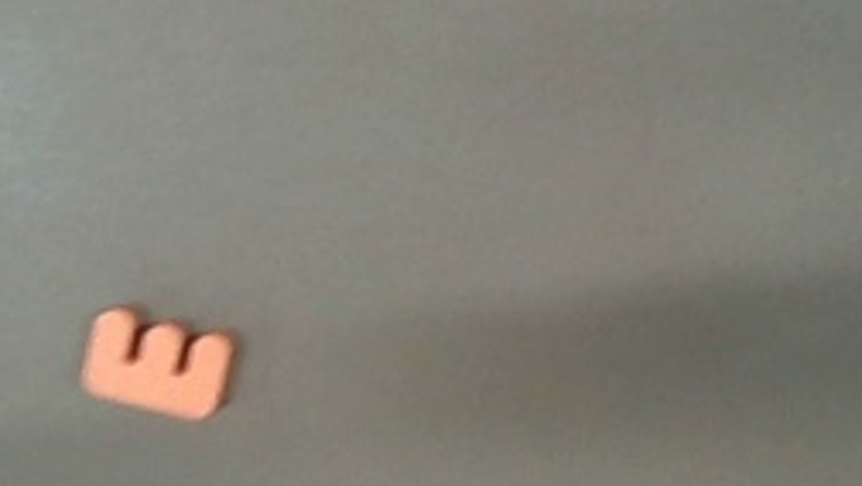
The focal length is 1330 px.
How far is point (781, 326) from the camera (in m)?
0.307
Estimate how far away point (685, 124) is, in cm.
30.7
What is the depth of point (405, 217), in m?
0.311
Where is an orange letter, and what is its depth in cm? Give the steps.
Location: (162, 367)
Edge pixels: (88, 348), (231, 382)
Size in the image = sqrt((231 - 88)^2 + (382 - 348)^2) = 147 px
Real size: about 3.4 cm
Distance from the camera = focal length * real size / size in the image = 1330 * 3.4 / 147 = 30.8 cm
